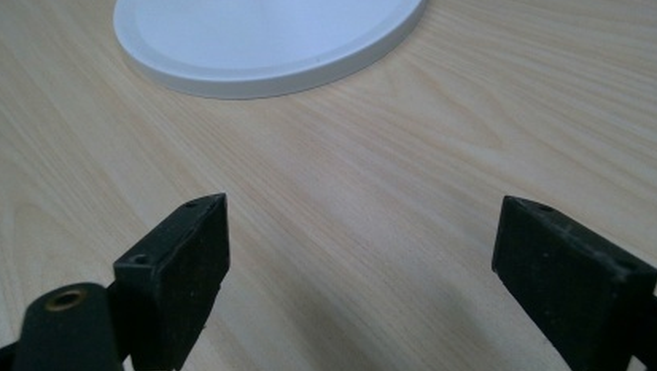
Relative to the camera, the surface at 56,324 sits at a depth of 5.2 cm.
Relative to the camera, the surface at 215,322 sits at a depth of 12.3 cm.
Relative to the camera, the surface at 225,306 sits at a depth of 12.6 cm.
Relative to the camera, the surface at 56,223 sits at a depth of 15.2 cm.
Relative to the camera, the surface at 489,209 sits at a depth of 13.7 cm.
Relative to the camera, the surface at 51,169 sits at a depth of 17.0 cm.
